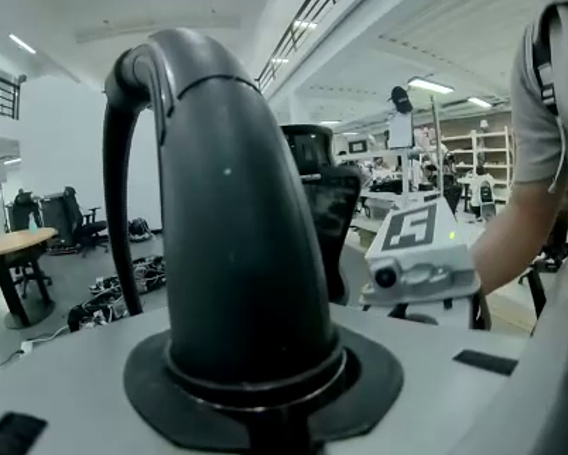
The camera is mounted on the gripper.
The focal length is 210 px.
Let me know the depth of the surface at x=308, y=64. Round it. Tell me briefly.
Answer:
Close to 2.5 meters.
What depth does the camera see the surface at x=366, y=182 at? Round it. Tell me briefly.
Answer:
Somewhere near 2.5 meters.
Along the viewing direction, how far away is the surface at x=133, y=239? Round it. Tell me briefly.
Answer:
Around 3.3 meters.
